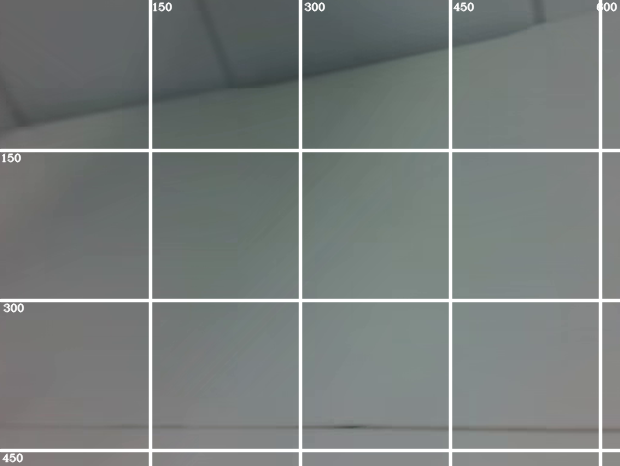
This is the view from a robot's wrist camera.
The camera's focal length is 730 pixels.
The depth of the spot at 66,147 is 96.4 cm.
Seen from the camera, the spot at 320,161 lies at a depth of 68.0 cm.
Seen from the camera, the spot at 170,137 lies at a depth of 87.6 cm.
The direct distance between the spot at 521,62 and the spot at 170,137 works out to 40.9 cm.
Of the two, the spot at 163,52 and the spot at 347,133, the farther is the spot at 163,52.
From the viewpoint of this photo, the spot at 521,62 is 74.4 cm away.
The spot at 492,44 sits 81.7 cm from the camera.
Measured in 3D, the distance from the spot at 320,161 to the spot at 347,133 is 5.7 cm.
